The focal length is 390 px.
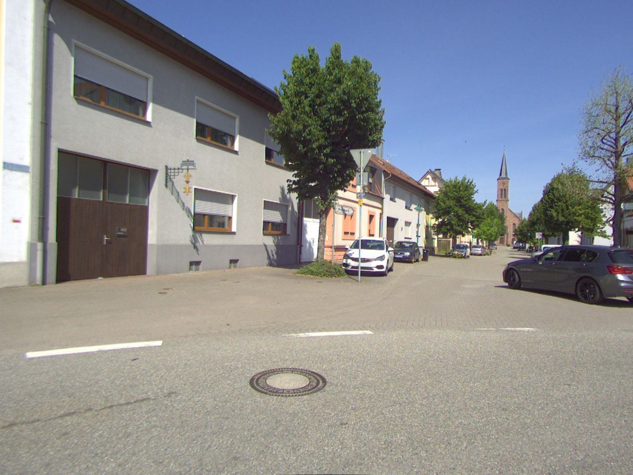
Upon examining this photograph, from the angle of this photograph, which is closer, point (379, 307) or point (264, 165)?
point (379, 307)

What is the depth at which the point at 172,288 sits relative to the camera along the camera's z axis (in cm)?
972

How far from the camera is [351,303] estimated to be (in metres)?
8.60

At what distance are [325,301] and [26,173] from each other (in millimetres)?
7398

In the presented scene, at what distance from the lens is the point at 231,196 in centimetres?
1554

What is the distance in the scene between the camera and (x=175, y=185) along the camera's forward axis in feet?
42.2

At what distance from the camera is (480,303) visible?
9023mm

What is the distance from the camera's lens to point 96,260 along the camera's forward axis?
11.0 metres

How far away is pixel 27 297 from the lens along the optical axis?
7810 mm

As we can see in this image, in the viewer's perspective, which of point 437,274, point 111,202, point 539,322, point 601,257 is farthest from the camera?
point 437,274

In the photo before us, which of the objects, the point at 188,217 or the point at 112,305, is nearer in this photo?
the point at 112,305

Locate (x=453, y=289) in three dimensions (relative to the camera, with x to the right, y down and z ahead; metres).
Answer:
(4.02, 1.47, 11.22)

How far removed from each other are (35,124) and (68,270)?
11.6 feet

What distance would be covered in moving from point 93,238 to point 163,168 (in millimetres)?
2899

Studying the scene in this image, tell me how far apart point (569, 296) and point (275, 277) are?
8.55m

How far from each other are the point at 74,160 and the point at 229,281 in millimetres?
5043

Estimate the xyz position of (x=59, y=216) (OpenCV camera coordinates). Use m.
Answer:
(-6.54, -0.52, 10.18)

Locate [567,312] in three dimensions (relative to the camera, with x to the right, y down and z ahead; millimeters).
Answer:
(5394, 1549, 8164)

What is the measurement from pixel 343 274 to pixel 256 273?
3168mm

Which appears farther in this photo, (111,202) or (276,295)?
(111,202)

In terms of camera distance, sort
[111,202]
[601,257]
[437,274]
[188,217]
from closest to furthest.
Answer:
[601,257], [111,202], [188,217], [437,274]

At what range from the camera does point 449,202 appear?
132ft

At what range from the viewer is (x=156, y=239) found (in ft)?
40.3
